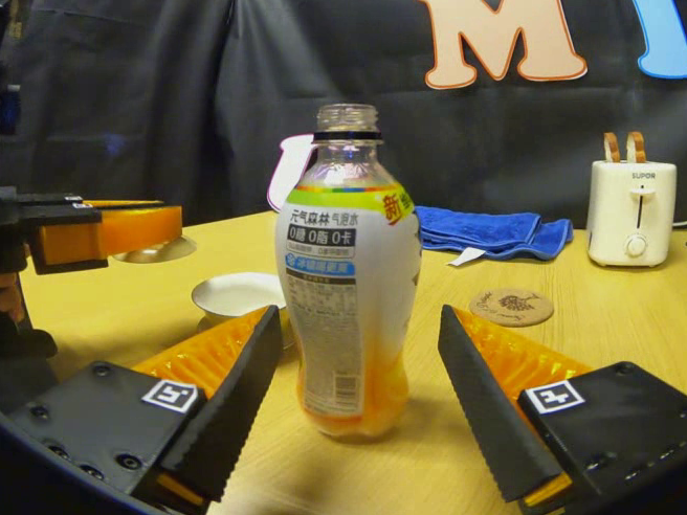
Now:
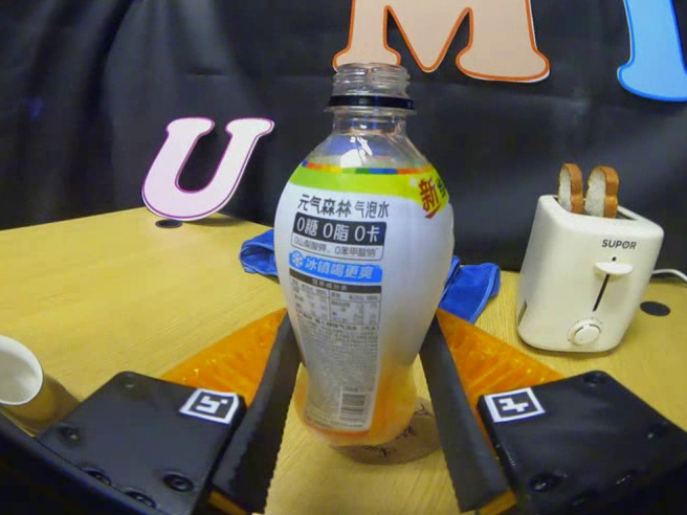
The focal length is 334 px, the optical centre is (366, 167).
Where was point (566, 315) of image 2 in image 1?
[619, 234]
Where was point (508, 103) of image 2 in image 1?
[560, 96]
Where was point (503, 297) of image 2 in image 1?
[576, 241]
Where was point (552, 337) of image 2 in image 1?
[612, 251]
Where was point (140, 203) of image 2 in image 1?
[267, 208]
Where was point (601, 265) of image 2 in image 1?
[633, 190]
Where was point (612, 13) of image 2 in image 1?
[626, 14]
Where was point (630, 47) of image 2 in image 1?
[645, 40]
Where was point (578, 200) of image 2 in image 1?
[616, 156]
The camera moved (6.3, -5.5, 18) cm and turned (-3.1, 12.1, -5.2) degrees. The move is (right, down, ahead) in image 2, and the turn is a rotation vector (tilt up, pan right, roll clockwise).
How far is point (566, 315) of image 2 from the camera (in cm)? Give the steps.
In image 1: (619, 234)
Lens distortion: too large to triangulate
Estimated depth ≈ 25.9 cm
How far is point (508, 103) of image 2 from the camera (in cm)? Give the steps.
In image 1: (560, 96)
Lens distortion: too large to triangulate
Estimated depth ≈ 50.8 cm
